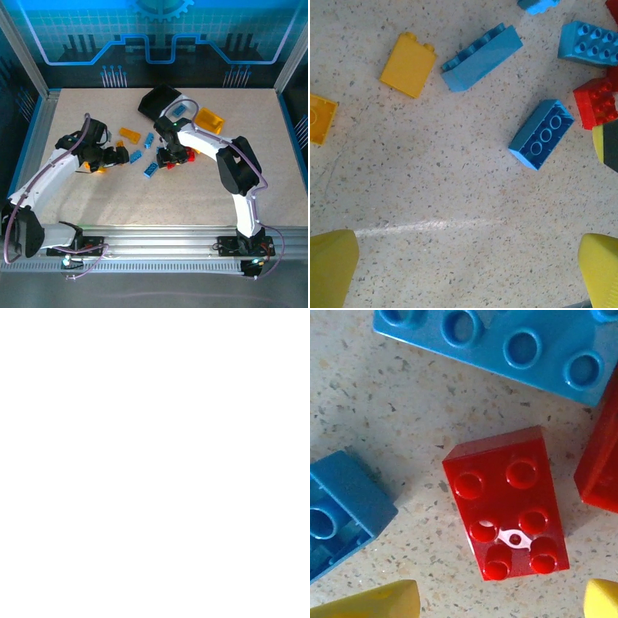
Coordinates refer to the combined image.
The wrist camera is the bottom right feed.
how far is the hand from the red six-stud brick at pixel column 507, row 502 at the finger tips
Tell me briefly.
Something like 3 centimetres.

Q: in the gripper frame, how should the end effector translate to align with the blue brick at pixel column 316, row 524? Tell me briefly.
Translate 7 centimetres left and 2 centimetres up.

